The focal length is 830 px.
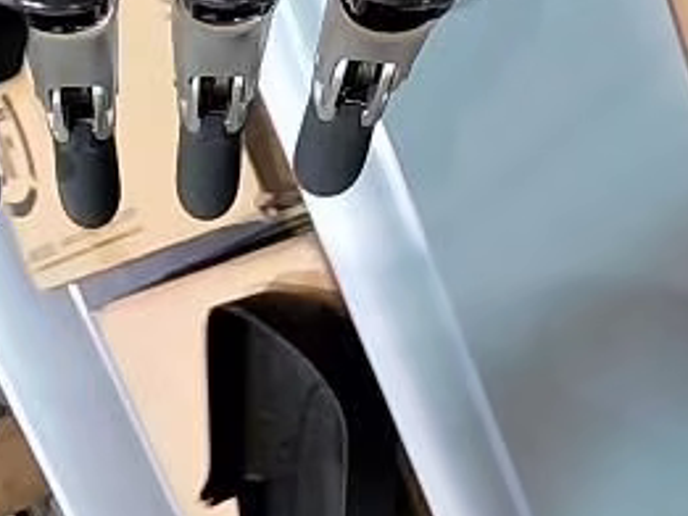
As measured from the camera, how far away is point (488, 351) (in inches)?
11.63

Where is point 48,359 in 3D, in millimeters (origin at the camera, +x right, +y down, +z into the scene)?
(-203, 69, 548)

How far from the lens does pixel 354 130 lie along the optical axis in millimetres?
157

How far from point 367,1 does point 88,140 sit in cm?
5.9

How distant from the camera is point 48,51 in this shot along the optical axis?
12.9 cm

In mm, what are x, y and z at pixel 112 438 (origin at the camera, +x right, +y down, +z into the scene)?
(-166, 130, 574)

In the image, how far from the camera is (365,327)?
27.6 centimetres

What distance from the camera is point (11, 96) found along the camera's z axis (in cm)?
39.8

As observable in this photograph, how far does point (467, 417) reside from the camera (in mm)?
278

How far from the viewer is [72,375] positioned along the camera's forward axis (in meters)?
0.56

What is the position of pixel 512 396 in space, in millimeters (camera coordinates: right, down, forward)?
(57, 49, 303)

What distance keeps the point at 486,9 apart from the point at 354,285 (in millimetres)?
128

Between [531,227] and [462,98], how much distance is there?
0.185ft

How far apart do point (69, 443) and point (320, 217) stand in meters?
0.37

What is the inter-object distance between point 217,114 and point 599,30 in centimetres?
28.6

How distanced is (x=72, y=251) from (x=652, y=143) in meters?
0.28

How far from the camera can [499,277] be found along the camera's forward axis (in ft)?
1.02

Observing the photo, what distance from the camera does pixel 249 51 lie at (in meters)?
0.14
